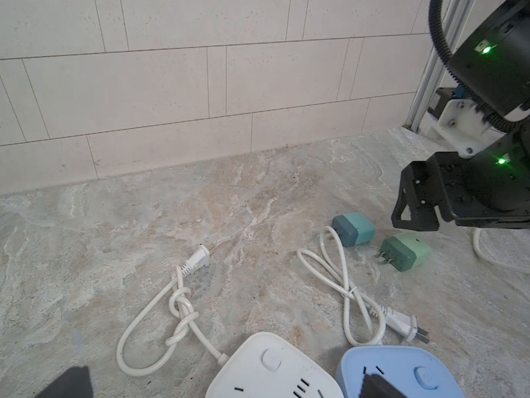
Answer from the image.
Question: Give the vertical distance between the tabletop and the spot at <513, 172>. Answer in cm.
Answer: Approximately 17.2 centimetres

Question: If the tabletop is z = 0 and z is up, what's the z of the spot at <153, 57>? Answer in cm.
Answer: Approximately 18.1 centimetres

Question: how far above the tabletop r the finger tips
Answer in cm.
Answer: Approximately 19.0 centimetres

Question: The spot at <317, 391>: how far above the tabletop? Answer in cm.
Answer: Approximately 3.0 centimetres

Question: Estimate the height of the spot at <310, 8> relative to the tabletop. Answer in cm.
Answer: Approximately 24.3 centimetres

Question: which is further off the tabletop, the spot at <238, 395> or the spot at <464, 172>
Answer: The spot at <464, 172>

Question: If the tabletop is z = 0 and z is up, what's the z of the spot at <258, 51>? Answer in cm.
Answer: Approximately 18.0 centimetres

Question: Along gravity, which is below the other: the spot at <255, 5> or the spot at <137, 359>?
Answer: The spot at <137, 359>

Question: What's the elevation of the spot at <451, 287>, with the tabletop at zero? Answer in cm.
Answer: Approximately 0.0 centimetres

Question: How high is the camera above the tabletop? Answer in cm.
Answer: Approximately 28.8 centimetres

